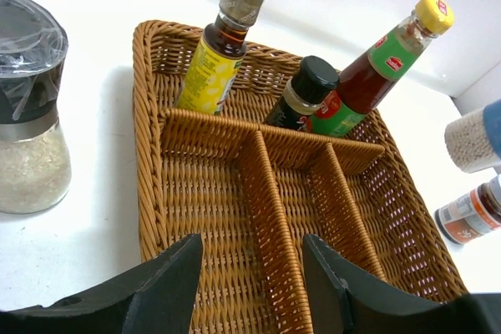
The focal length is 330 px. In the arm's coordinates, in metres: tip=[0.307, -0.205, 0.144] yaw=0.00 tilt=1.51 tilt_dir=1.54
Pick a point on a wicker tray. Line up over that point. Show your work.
Wicker tray: pixel (230, 179)
Going straight down, the gripper lands at: (178, 316)
Offset right in the image ≈ 0.031 m
Offset up in the image ≈ 0.137 m
Image right, in the arm's axes = (cos(yaw), sin(yaw)) = (cos(0.00), sin(0.00)) = (1.000, 0.000)
Image up, in the arm's axes = (-sin(yaw), cos(yaw)) = (0.000, 1.000)
Move = offset right · image right + offset up · image up = 0.031 · (1.000, 0.000) + 0.137 · (0.000, 1.000) = (0.031, 0.137) m
Target = tip + move = (0.307, -0.205) + (0.031, 0.137) = (0.338, -0.068) m
Distance to move = √(0.031² + 0.137²) = 0.140 m
Lined up before the move (within 0.02 m)? 0.140 ≥ 0.02, so no
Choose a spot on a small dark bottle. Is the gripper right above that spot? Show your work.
Small dark bottle: pixel (220, 53)
Going straight down, the gripper lands at: (178, 316)
Offset right in the image ≈ -0.022 m (measured in the arm's xy plane; from this camera angle, the point appears right of the landing spot)
Offset up in the image ≈ 0.168 m
Image right, in the arm's axes = (cos(yaw), sin(yaw)) = (cos(0.00), sin(0.00)) = (1.000, 0.000)
Image up, in the arm's axes = (-sin(yaw), cos(yaw)) = (0.000, 1.000)
Move = offset right · image right + offset up · image up = -0.022 · (1.000, 0.000) + 0.168 · (0.000, 1.000) = (-0.022, 0.168) m
Target = tip + move = (0.307, -0.205) + (-0.022, 0.168) = (0.285, -0.037) m
Distance to move = √((-0.022)² + 0.168²) = 0.169 m
Lined up (within 0.02 m)? 0.169 ≥ 0.02, so no
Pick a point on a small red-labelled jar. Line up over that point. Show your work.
Small red-labelled jar: pixel (499, 202)
Going straight down, the gripper lands at: (178, 316)
Offset right in the image ≈ 0.350 m
Offset up in the image ≈ 0.158 m
Image right, in the arm's axes = (cos(yaw), sin(yaw)) = (cos(0.00), sin(0.00)) = (1.000, 0.000)
Image up, in the arm's axes = (-sin(yaw), cos(yaw)) = (0.000, 1.000)
Move = offset right · image right + offset up · image up = 0.350 · (1.000, 0.000) + 0.158 · (0.000, 1.000) = (0.350, 0.158) m
Target = tip + move = (0.307, -0.205) + (0.350, 0.158) = (0.657, -0.047) m
Distance to move = √(0.350² + 0.158²) = 0.384 m
Lined up before the move (within 0.02 m)? 0.384 ≥ 0.02, so no
